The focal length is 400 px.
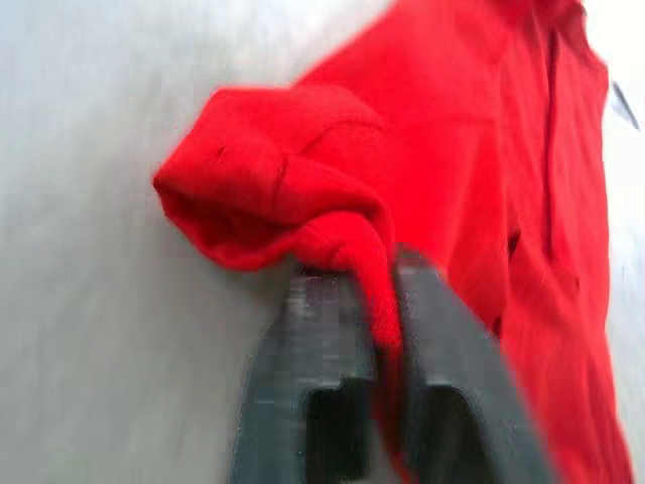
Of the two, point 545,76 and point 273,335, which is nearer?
point 273,335

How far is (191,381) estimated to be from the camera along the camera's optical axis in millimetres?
84

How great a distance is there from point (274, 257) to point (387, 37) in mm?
107

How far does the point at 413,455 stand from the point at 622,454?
154mm

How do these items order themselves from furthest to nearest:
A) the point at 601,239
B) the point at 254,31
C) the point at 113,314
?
the point at 601,239
the point at 254,31
the point at 113,314

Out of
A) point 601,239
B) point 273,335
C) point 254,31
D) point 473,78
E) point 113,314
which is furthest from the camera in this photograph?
point 601,239

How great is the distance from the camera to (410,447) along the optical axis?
6.0 cm

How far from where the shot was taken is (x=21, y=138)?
0.08 metres

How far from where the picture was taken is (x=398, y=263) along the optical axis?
71mm

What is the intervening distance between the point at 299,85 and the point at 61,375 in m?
0.10

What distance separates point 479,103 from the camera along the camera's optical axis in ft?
0.54

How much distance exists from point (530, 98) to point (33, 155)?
227 millimetres

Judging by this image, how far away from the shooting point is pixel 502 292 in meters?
0.14

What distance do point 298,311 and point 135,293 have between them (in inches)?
1.66

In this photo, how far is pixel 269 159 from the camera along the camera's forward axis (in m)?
0.08

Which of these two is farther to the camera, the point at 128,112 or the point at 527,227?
the point at 527,227

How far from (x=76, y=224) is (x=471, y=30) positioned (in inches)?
7.16

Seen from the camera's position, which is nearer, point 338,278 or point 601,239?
point 338,278

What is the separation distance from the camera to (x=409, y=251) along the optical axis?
0.07 meters

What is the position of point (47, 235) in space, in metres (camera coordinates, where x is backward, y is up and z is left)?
(-0.077, 0.001, 0.054)

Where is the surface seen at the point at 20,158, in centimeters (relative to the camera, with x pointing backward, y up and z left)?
(-7.9, 1.6, 6.1)

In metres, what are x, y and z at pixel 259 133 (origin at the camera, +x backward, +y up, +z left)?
(-0.089, 0.024, 0.014)

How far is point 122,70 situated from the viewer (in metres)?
0.10
